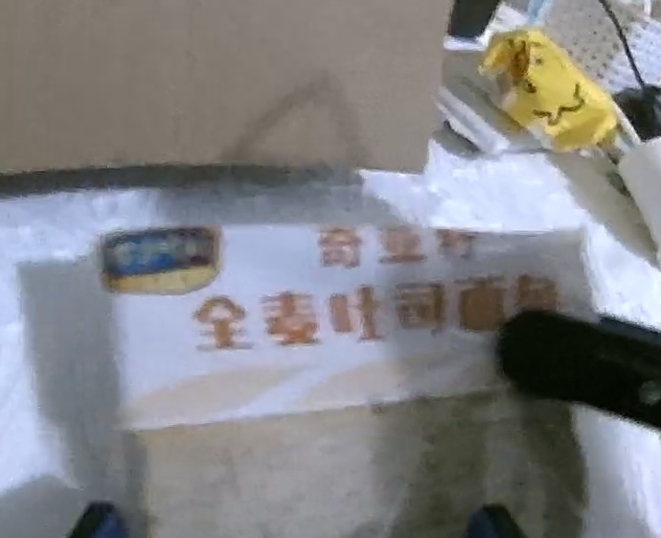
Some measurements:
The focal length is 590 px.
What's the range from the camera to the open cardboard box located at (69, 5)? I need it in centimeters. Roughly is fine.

~14 cm

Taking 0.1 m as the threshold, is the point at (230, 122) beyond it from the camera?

yes

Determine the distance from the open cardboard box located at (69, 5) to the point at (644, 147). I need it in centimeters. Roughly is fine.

~33 cm

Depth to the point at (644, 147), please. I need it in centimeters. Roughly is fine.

~33 cm

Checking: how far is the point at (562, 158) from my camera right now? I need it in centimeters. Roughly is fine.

~38 cm

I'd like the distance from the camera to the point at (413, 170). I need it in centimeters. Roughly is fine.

~24 cm

